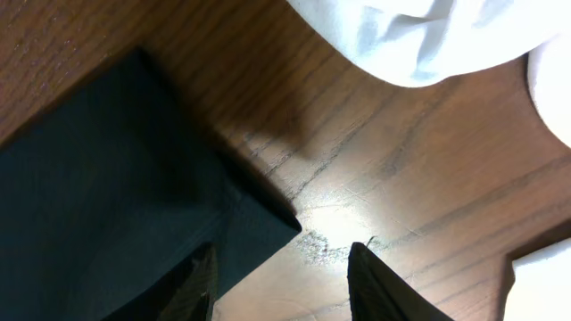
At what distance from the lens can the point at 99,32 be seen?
0.10 m

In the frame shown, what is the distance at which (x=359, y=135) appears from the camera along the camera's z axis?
4.79 inches

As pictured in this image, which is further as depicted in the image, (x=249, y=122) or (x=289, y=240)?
(x=289, y=240)

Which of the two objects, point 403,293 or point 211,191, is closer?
point 403,293

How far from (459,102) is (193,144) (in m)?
0.11

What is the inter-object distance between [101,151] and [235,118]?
0.06m

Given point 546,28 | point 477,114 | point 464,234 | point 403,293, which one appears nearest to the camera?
point 403,293

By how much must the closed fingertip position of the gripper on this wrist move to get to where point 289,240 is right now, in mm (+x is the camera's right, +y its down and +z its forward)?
(3, 4, 42)

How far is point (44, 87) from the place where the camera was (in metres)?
0.11

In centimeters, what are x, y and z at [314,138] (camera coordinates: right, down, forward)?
(1.3, -0.9, 12.1)

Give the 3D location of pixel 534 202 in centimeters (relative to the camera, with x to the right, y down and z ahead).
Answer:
(12.3, 2.1, 13.9)

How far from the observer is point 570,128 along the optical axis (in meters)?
0.12

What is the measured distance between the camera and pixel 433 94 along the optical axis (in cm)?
11.8

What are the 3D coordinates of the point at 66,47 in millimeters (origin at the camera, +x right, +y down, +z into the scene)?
(-78, -40, 103)

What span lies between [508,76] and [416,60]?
5.1 centimetres

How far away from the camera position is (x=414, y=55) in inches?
3.83

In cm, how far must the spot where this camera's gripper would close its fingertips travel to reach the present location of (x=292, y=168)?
4.3

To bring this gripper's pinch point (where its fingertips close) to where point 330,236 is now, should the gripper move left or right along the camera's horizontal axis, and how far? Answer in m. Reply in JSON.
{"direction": "right", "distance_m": 0.023}

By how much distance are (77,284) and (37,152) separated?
6.7 centimetres

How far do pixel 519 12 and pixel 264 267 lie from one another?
138 mm

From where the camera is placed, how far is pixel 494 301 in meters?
0.16

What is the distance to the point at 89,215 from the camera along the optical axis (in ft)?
0.41

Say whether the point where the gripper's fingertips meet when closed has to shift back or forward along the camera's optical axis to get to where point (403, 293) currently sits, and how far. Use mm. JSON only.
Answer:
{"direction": "back", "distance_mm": 32}

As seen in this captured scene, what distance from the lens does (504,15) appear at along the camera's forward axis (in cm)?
8.5

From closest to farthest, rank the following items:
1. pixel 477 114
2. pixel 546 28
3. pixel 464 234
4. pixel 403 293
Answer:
1. pixel 403 293
2. pixel 546 28
3. pixel 477 114
4. pixel 464 234

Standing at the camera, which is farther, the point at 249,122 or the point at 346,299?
the point at 346,299

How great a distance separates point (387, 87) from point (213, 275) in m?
0.09
